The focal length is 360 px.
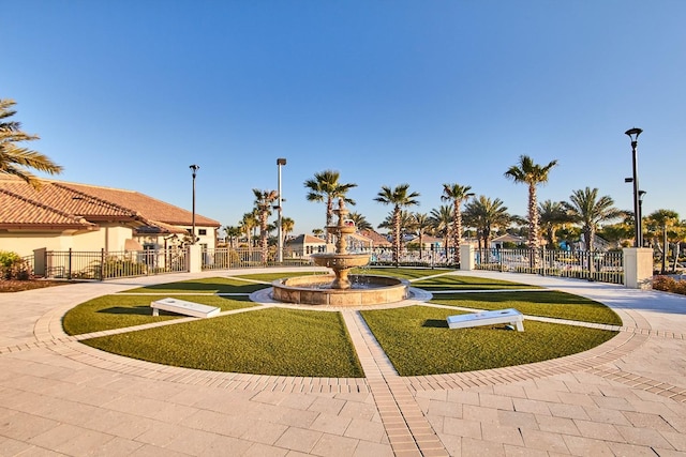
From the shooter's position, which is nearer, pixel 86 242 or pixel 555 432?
pixel 555 432

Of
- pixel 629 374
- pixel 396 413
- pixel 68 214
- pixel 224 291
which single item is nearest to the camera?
pixel 396 413

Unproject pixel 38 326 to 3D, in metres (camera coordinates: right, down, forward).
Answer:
(-6.74, 2.18, 7.86)

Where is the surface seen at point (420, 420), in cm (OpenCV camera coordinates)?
(84, 208, 385)

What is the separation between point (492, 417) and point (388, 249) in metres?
29.0

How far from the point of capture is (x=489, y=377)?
196 inches

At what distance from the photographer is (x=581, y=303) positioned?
1057 cm

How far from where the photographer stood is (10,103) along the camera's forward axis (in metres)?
13.3

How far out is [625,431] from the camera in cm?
359

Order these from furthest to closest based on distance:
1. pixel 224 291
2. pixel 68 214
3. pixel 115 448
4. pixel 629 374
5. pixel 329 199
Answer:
pixel 329 199 > pixel 68 214 > pixel 224 291 > pixel 629 374 > pixel 115 448

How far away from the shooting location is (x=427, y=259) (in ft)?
91.4

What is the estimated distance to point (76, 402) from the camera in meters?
4.25

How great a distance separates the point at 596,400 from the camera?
427cm

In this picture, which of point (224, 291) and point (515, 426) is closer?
point (515, 426)

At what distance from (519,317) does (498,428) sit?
4.17 m

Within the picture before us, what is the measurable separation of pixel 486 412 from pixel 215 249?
2075 cm

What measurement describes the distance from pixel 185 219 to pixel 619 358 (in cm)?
3493

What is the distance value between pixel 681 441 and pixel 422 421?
2.43 meters

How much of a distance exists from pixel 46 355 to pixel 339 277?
7.94 m

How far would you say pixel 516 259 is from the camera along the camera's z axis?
68.7 feet

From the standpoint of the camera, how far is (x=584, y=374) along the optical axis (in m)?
5.12

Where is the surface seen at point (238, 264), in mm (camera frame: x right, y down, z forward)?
(-6920, 2413, 23547)
